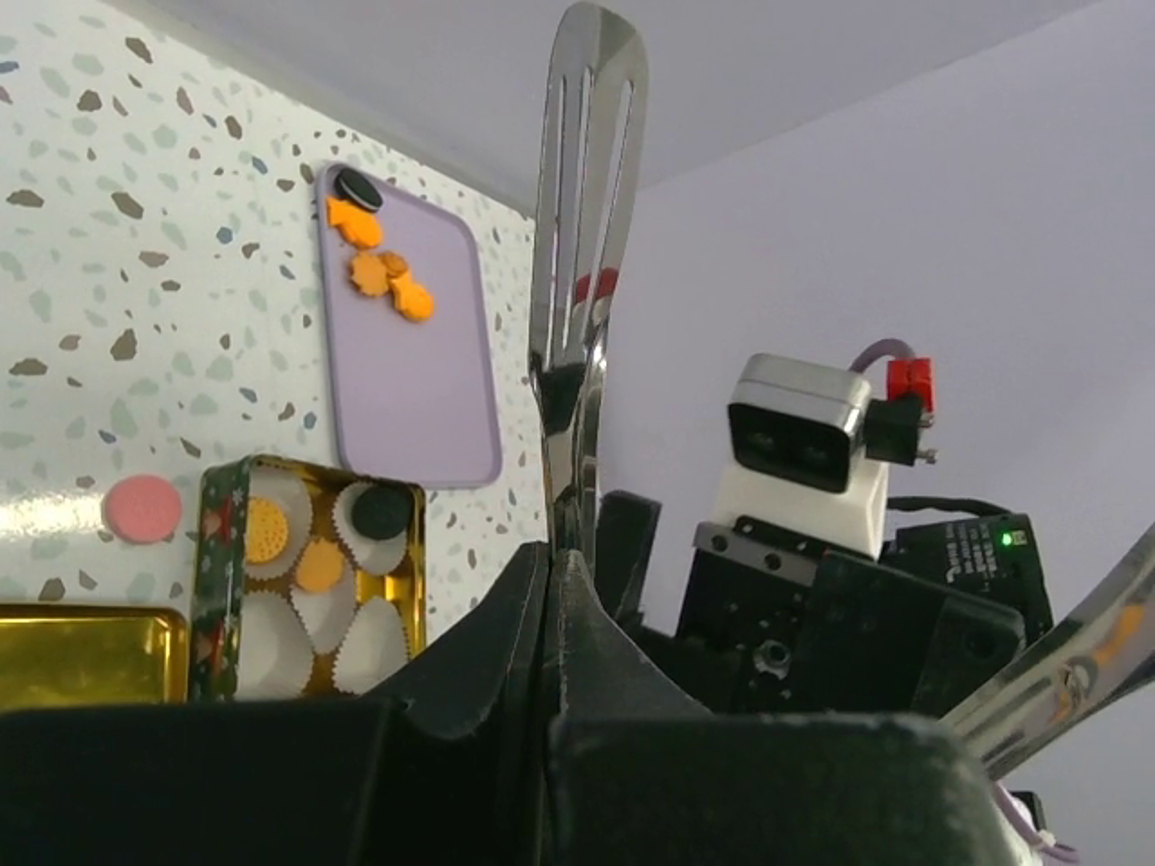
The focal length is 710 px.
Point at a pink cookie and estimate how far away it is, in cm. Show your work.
Pixel: (141, 504)
Opposite edges: (142, 475), (142, 543)
Apparent span = 543 − 475 = 68 px
Real span ≈ 4.4 cm
Depth = focal length × real span / apparent span = 710 × 4.4 / 68 = 45.9 cm
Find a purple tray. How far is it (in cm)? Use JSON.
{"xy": [415, 406], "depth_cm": 68.9}
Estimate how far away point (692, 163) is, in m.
0.949
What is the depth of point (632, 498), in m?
0.258
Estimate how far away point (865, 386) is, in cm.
22.7
